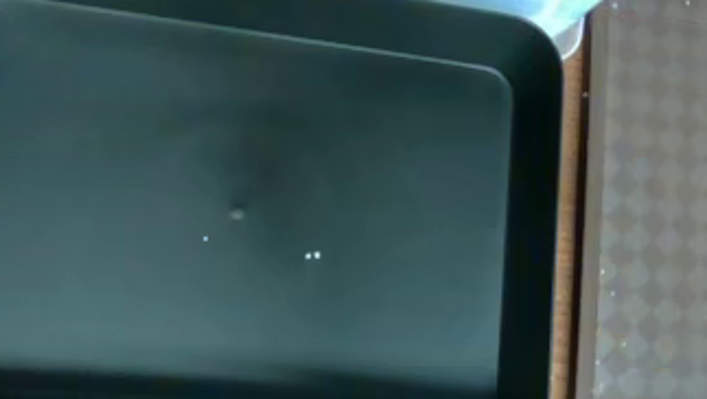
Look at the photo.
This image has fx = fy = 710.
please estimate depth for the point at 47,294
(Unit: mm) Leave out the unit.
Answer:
307
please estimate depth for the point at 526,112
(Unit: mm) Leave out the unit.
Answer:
333
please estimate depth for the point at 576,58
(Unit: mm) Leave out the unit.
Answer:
350
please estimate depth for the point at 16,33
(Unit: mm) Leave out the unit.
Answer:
323
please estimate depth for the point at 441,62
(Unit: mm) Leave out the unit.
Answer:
342
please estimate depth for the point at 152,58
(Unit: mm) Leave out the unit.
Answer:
328
